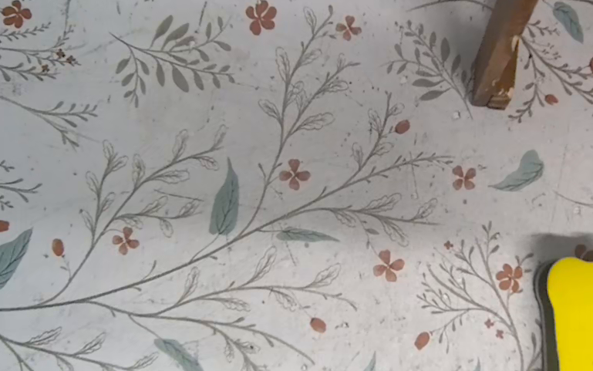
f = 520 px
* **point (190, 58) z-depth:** 27.7 centimeters.
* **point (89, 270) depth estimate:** 26.8 centimeters.
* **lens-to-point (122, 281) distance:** 26.4 centimeters.
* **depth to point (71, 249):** 27.1 centimeters.
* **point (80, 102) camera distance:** 28.3 centimeters.
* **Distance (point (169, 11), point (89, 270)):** 12.8 centimeters.
